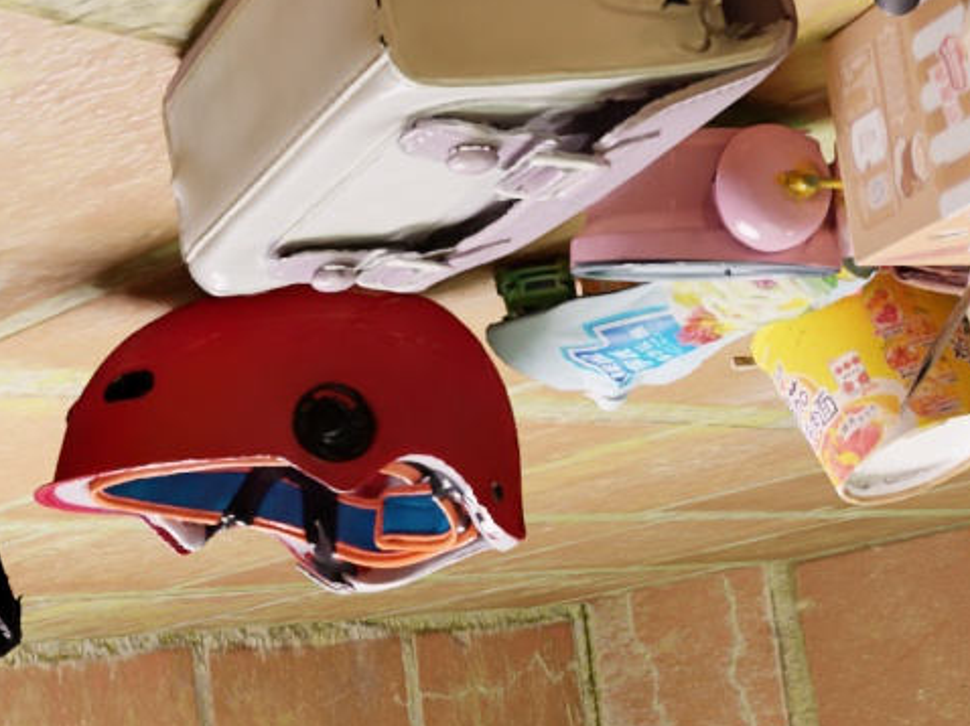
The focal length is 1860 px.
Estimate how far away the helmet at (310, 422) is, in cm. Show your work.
Opposite edges: (34, 493), (524, 517)
Actual span ≈ 25.2 cm
Apparent span = √((524 − 34)² + (517 − 493)²) = 491 px
Depth = focal length × actual span / apparent span = 1860 × 25.2 / 491 = 95.5 cm
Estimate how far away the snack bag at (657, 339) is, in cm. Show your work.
Opposite edges: (492, 354), (871, 273)
Actual span ≈ 20.6 cm
Apparent span = √((871 − 492)² + (354 − 273)²) = 388 px
Depth = focal length × actual span / apparent span = 1860 × 20.6 / 388 = 98.8 cm
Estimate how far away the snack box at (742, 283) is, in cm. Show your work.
Opposite edges: (583, 288), (860, 285)
Actual span ≈ 15.5 cm
Apparent span = √((860 − 583)² + (288 − 285)²) = 277 px
Depth = focal length × actual span / apparent span = 1860 × 15.5 / 277 = 104.1 cm
